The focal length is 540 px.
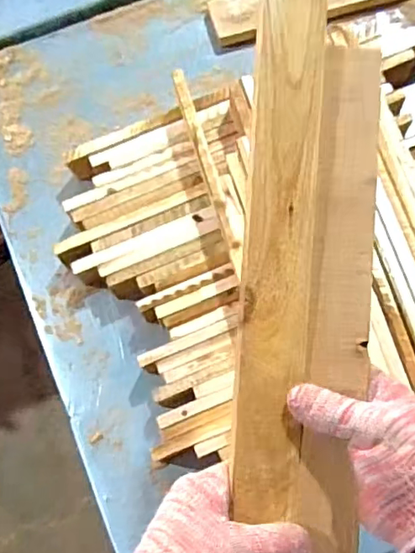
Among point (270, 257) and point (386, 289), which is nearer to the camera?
point (270, 257)

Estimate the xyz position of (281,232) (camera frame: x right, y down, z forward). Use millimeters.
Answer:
(53, -29, 388)

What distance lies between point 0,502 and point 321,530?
1.205 meters

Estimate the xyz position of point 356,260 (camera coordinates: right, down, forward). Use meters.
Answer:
(0.110, -0.010, 0.395)

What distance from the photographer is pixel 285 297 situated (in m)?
0.383

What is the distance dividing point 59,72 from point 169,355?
494 millimetres

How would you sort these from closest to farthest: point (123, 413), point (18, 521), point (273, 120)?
point (273, 120), point (123, 413), point (18, 521)

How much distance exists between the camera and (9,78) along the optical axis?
36.28 inches

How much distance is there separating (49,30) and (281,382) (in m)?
0.785

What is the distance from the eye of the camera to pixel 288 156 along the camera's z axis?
15.71 inches

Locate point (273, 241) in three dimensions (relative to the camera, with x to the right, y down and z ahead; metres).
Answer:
(0.047, -0.022, 0.386)

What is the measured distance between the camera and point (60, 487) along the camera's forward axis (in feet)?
4.511

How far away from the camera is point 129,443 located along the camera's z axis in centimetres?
70.9

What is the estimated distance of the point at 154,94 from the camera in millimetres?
908

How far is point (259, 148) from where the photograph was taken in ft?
1.300

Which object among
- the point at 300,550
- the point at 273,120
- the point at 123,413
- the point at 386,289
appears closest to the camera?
the point at 300,550

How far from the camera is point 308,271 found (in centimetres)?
38.8

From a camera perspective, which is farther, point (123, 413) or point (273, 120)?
point (123, 413)

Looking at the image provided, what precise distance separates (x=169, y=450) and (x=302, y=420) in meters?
0.343

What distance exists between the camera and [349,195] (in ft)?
1.331

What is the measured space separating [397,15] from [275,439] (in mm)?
792

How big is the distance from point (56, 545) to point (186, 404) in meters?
0.916

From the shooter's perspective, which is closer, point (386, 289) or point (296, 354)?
point (296, 354)
